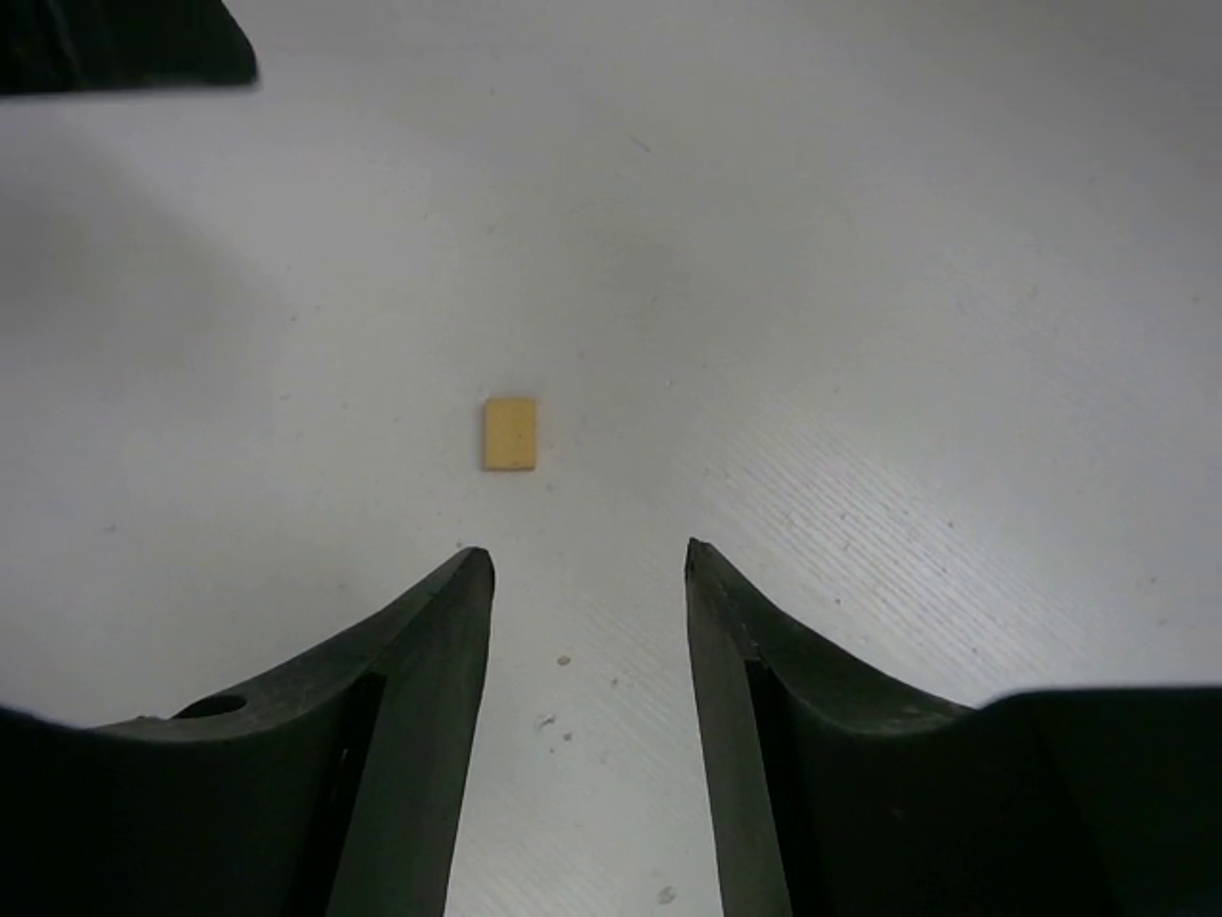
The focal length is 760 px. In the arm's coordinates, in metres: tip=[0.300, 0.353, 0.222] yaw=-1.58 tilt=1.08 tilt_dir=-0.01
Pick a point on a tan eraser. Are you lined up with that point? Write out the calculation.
Tan eraser: at (506, 415)
Going straight down, the gripper lands at: (604, 597)
Gap right in the image ≈ -0.044 m
Gap up in the image ≈ 0.082 m
Image right, in the arm's axes = (cos(yaw), sin(yaw)) = (cos(-1.58), sin(-1.58)) = (-0.009, -1.000)
Image up, in the arm's axes = (-sin(yaw), cos(yaw)) = (1.000, -0.009)
Move = gap right · image right + gap up · image up = -0.044 · (-0.009, -1.000) + 0.082 · (1.000, -0.009) = (0.082, 0.043) m
Goal = tip + move = (0.300, 0.353) + (0.082, 0.043) = (0.382, 0.396) m
Distance to move = √(0.082² + 0.043²) = 0.093 m
Lined up (within 0.02 m)? 0.093 ≥ 0.02, so no
